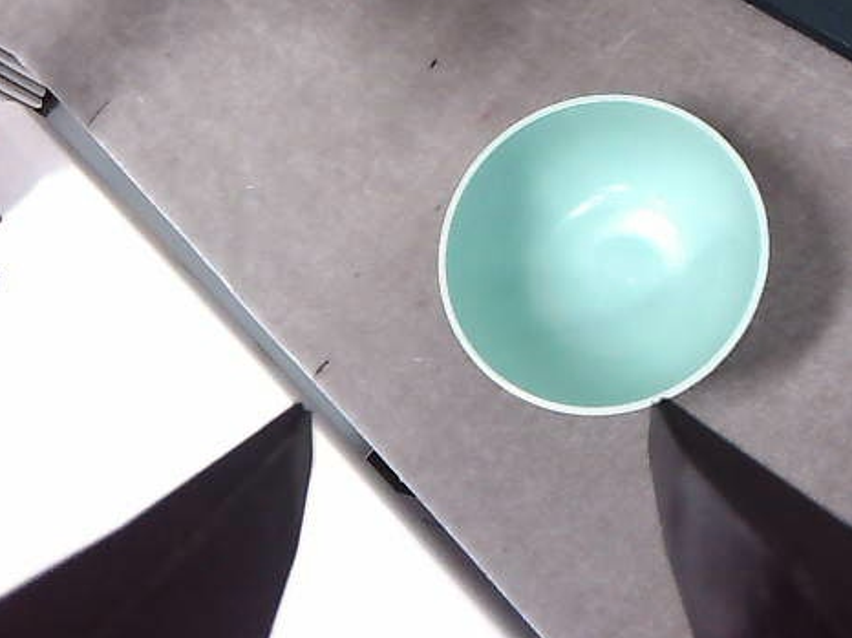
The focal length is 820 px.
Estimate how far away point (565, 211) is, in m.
0.351
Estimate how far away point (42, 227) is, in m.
0.473
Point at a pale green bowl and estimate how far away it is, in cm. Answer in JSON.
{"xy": [602, 251], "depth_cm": 35.0}
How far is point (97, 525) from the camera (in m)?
0.400
